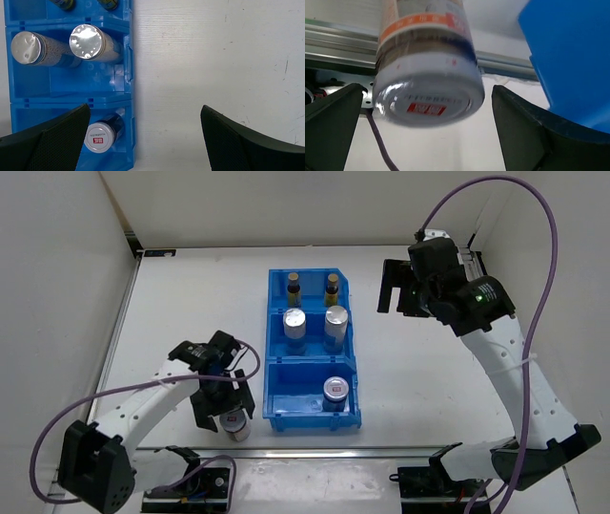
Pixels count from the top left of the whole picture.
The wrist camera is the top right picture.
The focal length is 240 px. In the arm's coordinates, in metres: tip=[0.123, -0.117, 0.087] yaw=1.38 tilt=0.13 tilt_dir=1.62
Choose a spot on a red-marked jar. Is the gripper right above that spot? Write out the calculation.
Red-marked jar: at (426, 66)
Where the gripper would land: (425, 89)
Error right in the picture ≈ 0.001 m
Error up in the picture ≈ 0.039 m
Picture right, in the arm's axes = (cos(yaw), sin(yaw)) = (cos(1.38), sin(1.38)) = (0.190, 0.982)
Picture up, in the arm's axes = (-sin(yaw), cos(yaw)) = (-0.982, 0.190)
Move = error right × picture right + error up × picture up = 0.001 × (0.190, 0.982) + 0.039 × (-0.982, 0.190) = (-0.038, 0.008) m
New position = tip + move = (0.123, -0.117) + (-0.038, 0.008) = (0.085, -0.109) m
Distance to move = √((-0.038)² + 0.008²) = 0.039 m
Lined up (within 0.02 m)? 0.039 ≥ 0.02, so no
